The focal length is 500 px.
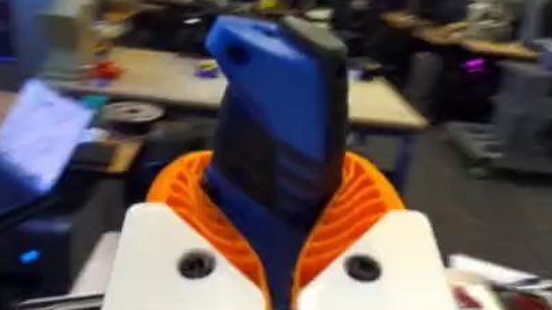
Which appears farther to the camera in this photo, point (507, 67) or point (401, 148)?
point (507, 67)

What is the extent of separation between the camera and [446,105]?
16.070 ft

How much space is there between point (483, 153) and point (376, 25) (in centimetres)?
277.3

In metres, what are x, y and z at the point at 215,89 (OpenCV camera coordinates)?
(-0.305, -0.329, 2.475)

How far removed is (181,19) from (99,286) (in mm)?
2723

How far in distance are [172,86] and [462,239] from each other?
1.81m

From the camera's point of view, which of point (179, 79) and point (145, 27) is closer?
point (179, 79)

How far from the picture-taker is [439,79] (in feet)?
16.50

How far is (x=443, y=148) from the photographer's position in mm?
4276

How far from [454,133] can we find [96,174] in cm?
341.7

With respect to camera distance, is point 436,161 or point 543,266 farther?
point 436,161

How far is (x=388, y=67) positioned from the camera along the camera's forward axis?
235.91 inches

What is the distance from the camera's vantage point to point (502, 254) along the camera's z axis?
109.55 inches

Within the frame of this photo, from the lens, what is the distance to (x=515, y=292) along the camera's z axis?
136.6cm

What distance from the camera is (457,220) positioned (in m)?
3.07

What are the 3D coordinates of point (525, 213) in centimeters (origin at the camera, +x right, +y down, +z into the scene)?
(160.3, 37.5, 328.4)

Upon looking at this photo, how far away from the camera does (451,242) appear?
9.247ft
